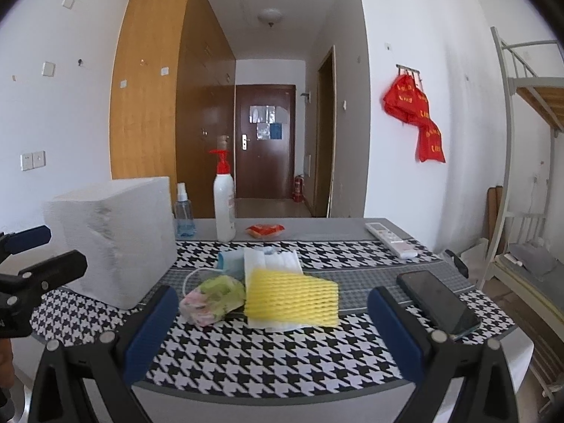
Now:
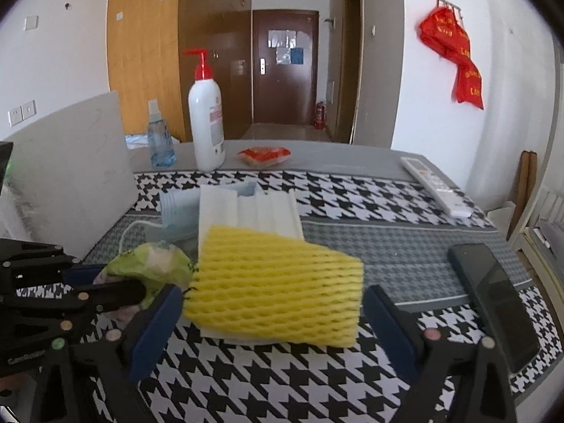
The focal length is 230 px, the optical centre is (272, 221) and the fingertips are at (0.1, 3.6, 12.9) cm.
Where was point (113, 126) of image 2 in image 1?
[165, 203]
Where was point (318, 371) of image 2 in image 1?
[321, 340]
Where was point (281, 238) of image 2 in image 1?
[294, 275]
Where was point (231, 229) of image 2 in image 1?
[265, 271]
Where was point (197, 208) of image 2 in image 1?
[243, 261]
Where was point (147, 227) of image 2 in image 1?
[204, 273]
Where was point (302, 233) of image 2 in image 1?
[303, 274]
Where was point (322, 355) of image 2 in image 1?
[322, 333]
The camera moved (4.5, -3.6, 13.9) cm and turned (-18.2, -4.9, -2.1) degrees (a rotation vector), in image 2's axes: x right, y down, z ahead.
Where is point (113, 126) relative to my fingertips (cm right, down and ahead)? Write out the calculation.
Same point in image 1: (165, 203)
Lens distortion: too large to triangulate
Estimated depth ~ 21.1 cm
Right of the camera ~ -19.2 cm
Down from the camera ~ -11.6 cm
Offset = (right, down, depth) - fingertips = (-19.2, -11.6, 21.1) - (0.1, 3.6, 12.9) = (-19.3, -15.2, 8.2) cm
Between the fingers? no
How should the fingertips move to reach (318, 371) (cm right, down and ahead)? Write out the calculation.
Same point in image 1: (321, 340)
Lens distortion: noticeable, but triangulation still works here
With the camera's turn undone = (321, 340) rotated by (18.2, 4.9, 2.1) degrees = (333, 261)
Parallax in y = 261 - 371 = -110 px
Pixels from centre = 261 - 221 = 40 px
Depth = (focal length * move down - pixels from centre * move ahead) / parallax = (230 * (-3.6) - 40 * 13.9) / (-110) = (-828 - 556) / (-110) = -1384 / (-110) = 12.6 cm
Right of the camera ~ 3.0 cm
Down from the camera ~ 9.9 cm
Offset = (right, down, depth) - fingertips = (3.0, 9.9, 12.6) - (0.1, 3.6, 12.9) = (2.9, 6.3, -0.3) cm
Between the fingers? no
